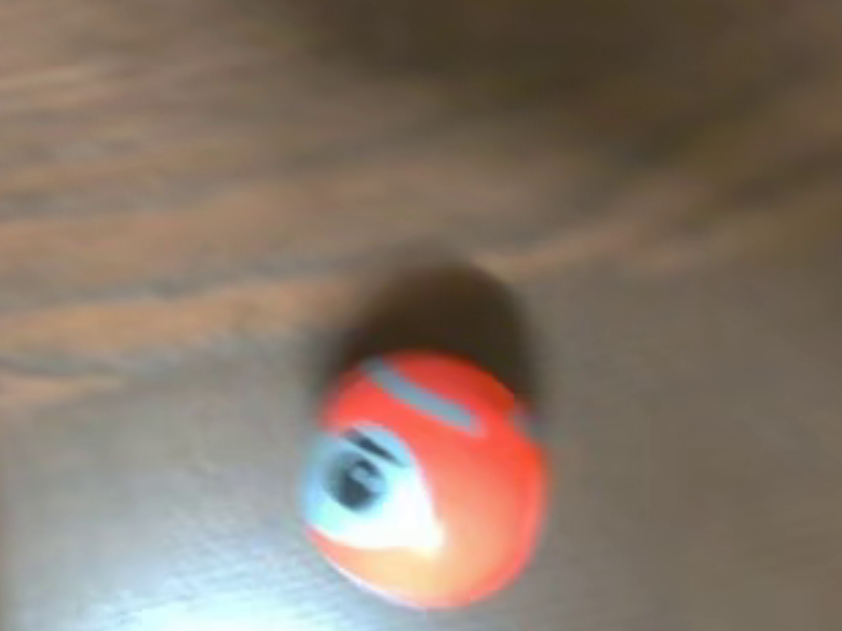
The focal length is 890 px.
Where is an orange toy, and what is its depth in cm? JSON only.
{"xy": [427, 468], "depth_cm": 18.9}
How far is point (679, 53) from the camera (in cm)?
23.6
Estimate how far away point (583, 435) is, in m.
0.243
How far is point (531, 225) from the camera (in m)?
0.240
